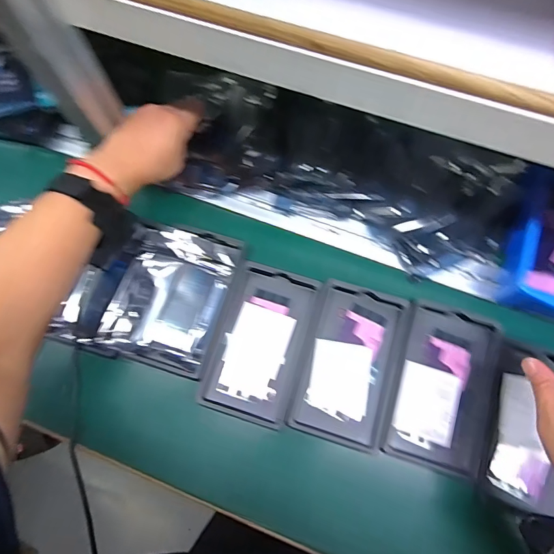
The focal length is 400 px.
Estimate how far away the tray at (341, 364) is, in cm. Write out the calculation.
Edge pixels: (370, 289), (328, 438)
True size ≈ 16.2 cm
Size in pixels = √((370 − 328)² + (438 − 289)²) = 155 px
Depth = focal length × true size / size in pixels = 400 × 16.2 / 155 = 41.8 cm
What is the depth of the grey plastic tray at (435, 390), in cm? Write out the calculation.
Edge pixels: (463, 312), (429, 462)
True size ≈ 15.9 cm
Size in pixels = √((463 − 429)² + (462 − 312)²) = 154 px
Depth = focal length × true size / size in pixels = 400 × 15.9 / 154 = 41.3 cm
